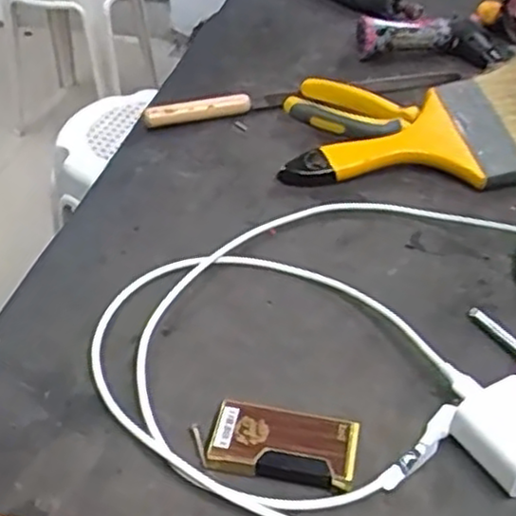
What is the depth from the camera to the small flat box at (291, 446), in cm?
35.0
